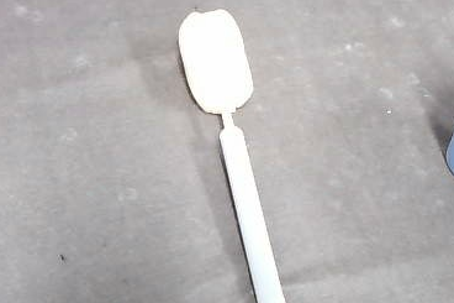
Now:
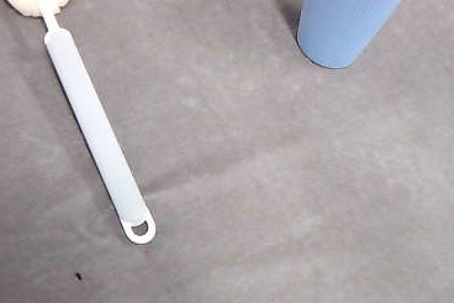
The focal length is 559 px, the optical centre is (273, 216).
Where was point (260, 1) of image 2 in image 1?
[414, 118]
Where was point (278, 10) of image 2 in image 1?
[429, 127]
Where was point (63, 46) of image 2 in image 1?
[234, 142]
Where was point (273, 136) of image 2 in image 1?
[411, 247]
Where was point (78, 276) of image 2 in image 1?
out of view
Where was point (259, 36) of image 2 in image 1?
[409, 150]
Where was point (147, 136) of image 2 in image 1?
[292, 230]
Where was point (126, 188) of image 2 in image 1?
[267, 276]
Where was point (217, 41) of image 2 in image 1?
[369, 150]
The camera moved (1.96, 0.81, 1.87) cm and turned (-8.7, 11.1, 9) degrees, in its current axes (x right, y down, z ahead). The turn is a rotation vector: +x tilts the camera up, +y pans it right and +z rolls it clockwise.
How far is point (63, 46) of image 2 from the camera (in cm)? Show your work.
In image 1: (234, 142)
Lens distortion: small
Corrected for the turn = (234, 142) rotated by (8.7, -11.1, -9) degrees = (100, 65)
Shift in x = 100 − 63 = 37 px
Pixels from centre = 100 − 273 = -173 px
Depth = (focal length × move right − pixels from centre × move ahead) ÷ shift = (559 × 1.96 − (-173) × 1.87) ÷ 37 = (1095.64 − (-323.51)) ÷ 37 = 1419.15 ÷ 37 = 38.4 cm
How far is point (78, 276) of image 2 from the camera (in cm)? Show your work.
In image 1: out of view, so can't triangulate
Depth ≈ 34.3 cm
